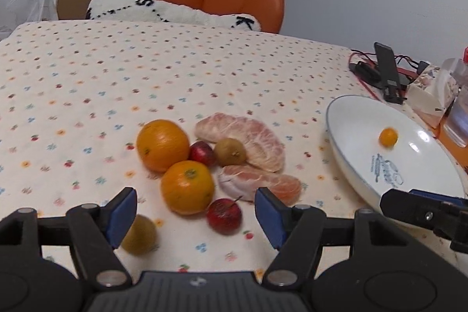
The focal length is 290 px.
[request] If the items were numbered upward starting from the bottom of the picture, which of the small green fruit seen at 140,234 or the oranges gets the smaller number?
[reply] the small green fruit
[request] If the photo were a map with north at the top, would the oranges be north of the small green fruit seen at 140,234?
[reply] yes
